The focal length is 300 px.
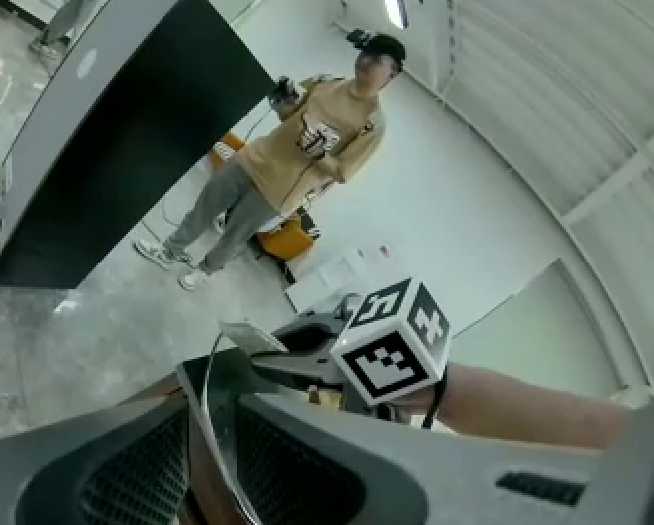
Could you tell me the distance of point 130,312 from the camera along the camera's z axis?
1.14 metres

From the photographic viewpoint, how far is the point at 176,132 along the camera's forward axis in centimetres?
64.6

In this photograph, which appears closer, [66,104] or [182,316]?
[66,104]

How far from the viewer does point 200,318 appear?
5.383 ft

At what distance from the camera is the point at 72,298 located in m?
0.88

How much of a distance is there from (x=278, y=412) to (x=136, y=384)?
3.963 feet

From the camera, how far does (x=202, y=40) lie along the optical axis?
49.6 centimetres

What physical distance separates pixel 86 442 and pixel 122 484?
1.6 centimetres

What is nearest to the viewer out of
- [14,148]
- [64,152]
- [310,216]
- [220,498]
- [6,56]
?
[220,498]

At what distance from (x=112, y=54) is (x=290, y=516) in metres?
0.76

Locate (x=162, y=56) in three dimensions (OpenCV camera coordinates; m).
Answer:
(-0.299, -0.423, 0.464)

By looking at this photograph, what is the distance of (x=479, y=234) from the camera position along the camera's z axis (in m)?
3.30

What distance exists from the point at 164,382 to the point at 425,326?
27.0 cm

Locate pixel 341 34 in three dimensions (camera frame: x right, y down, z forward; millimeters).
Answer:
(448, -3328, 3972)

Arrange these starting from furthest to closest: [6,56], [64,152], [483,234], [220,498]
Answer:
[483,234] → [6,56] → [64,152] → [220,498]

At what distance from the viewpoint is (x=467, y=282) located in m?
3.26

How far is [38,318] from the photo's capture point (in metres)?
0.70

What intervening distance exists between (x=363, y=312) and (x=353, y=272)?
300.8 centimetres

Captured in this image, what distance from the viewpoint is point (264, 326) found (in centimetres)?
239.2

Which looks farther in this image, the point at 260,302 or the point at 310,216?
the point at 310,216

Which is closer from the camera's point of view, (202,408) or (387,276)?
(202,408)

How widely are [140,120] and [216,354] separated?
561 mm

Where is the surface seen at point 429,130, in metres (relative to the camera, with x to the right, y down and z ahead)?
(1.291, -1.525, 3.577)
